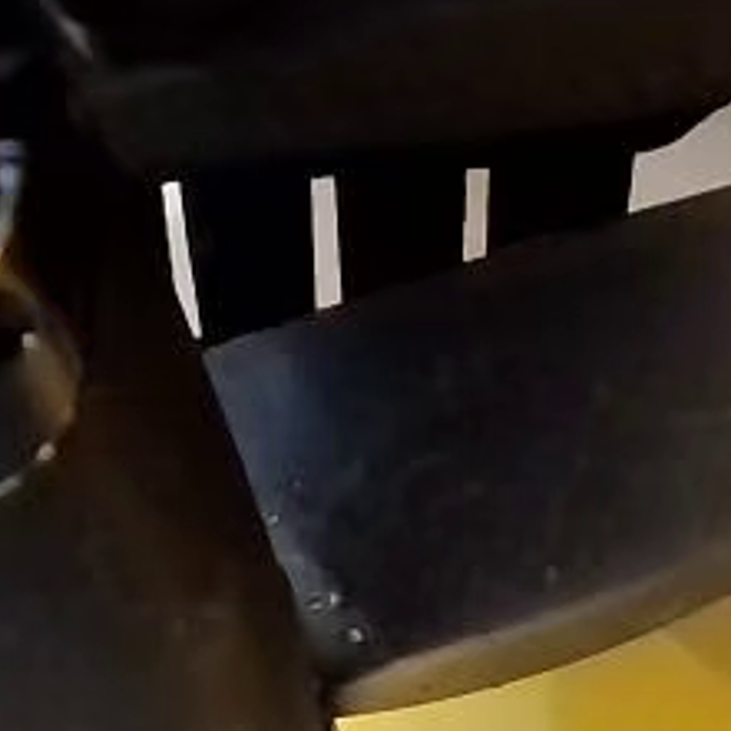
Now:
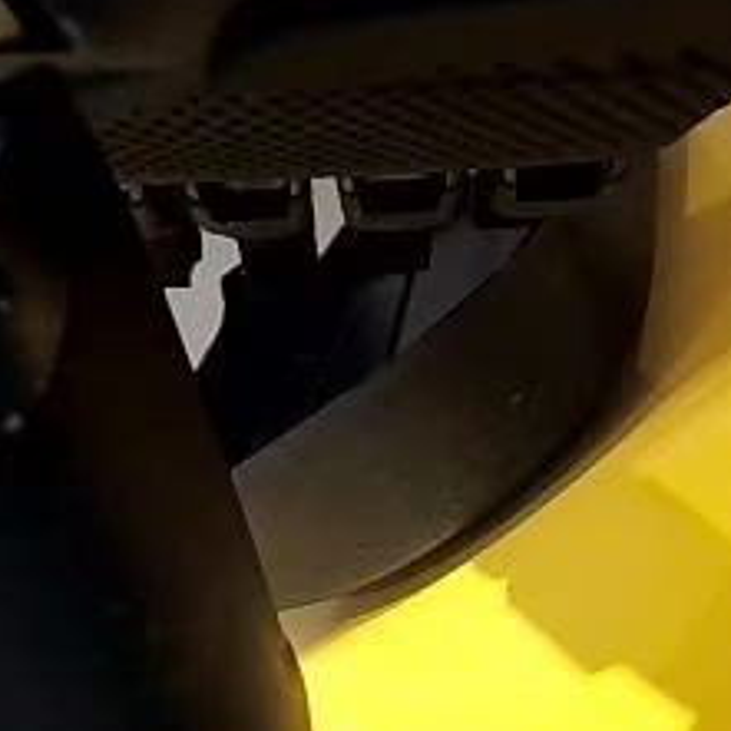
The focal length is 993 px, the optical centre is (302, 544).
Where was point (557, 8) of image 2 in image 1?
on the gripper
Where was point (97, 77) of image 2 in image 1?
on the gripper
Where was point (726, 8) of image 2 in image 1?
on the gripper
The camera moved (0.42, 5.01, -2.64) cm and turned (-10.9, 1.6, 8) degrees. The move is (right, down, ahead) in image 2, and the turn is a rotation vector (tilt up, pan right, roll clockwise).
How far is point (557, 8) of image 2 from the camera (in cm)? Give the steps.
Same point in image 1: it moves with the camera, so can't triangulate
Depth by eye ≈ 5.6 cm
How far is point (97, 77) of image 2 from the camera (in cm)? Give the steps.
Same point in image 1: it moves with the camera, so can't triangulate
Depth by eye ≈ 5.6 cm
